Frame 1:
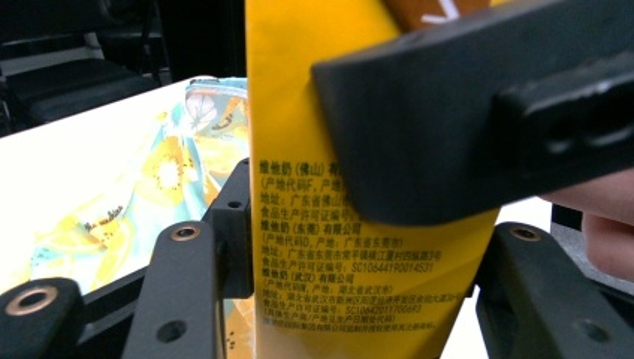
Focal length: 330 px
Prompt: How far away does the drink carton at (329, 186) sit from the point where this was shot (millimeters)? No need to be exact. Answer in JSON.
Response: {"value_mm": 61}

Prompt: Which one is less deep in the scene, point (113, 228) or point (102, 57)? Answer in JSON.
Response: {"value": "point (113, 228)"}

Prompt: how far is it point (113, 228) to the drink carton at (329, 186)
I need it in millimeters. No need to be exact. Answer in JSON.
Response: {"value_mm": 195}

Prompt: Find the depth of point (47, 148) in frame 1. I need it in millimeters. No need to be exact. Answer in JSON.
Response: {"value_mm": 370}

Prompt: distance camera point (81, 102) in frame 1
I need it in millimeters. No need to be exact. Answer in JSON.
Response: {"value_mm": 986}

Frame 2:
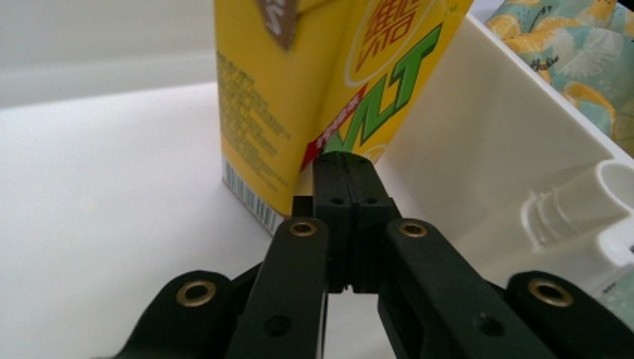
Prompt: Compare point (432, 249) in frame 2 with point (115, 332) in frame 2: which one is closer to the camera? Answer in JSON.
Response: {"value": "point (432, 249) in frame 2"}

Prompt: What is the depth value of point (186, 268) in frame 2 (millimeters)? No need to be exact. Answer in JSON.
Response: {"value_mm": 128}

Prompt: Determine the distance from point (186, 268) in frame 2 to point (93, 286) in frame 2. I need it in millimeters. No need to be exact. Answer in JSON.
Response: {"value_mm": 32}

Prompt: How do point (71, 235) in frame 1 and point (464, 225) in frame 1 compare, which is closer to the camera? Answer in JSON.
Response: {"value": "point (464, 225) in frame 1"}

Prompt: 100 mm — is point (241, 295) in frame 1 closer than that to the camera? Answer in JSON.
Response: {"value": true}

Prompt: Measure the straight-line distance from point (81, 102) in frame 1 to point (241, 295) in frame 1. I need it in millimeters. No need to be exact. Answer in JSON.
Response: {"value_mm": 1175}

